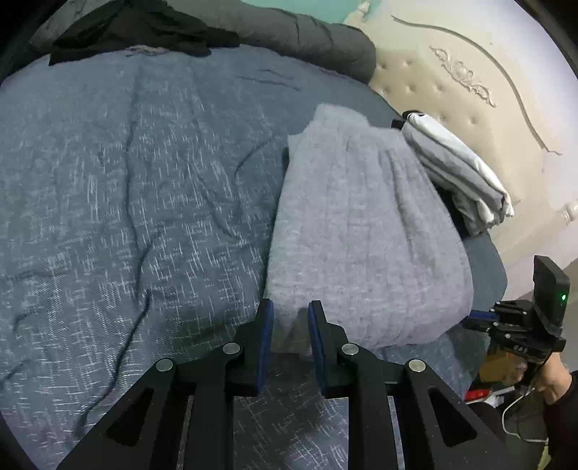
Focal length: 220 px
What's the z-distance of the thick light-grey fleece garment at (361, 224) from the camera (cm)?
18.3 centimeters
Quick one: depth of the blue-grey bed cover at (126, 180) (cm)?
16.2 centimeters
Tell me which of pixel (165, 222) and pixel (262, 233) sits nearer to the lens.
pixel (165, 222)
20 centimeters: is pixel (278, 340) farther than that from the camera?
no
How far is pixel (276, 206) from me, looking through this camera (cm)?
23.3 centimeters
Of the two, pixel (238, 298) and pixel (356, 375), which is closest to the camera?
pixel (356, 375)
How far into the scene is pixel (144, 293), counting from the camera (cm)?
13.7 centimeters
